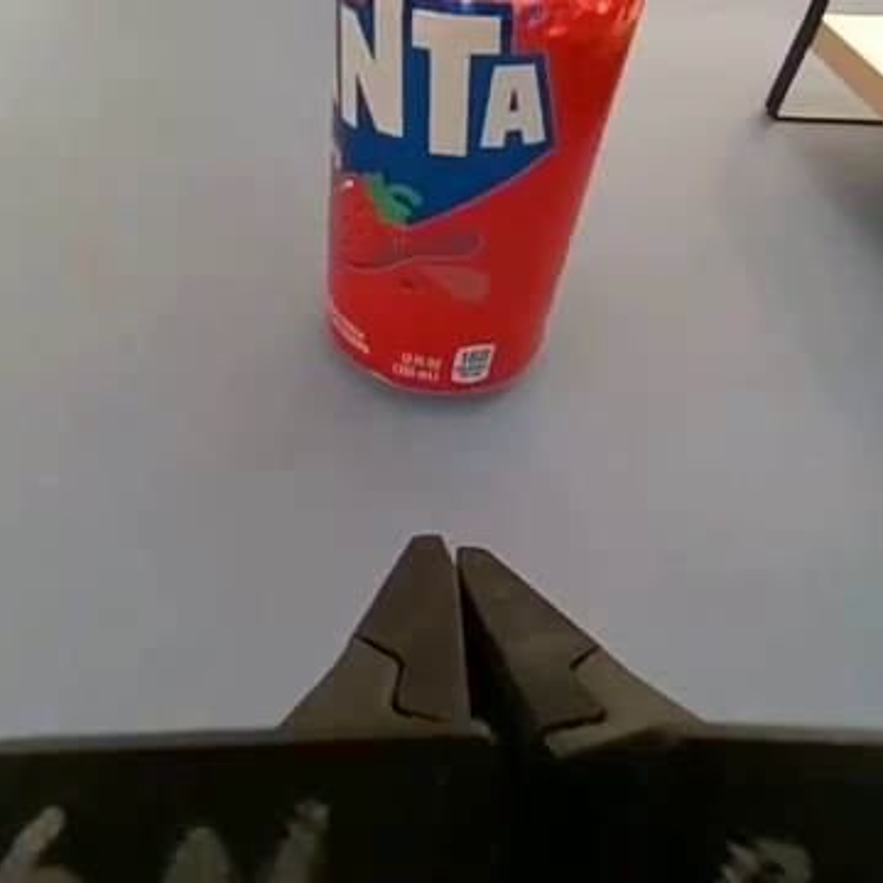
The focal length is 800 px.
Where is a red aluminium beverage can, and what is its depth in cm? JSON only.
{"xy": [474, 77], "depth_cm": 15.7}
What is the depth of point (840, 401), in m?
0.254
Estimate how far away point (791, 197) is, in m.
0.333
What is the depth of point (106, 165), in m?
0.303
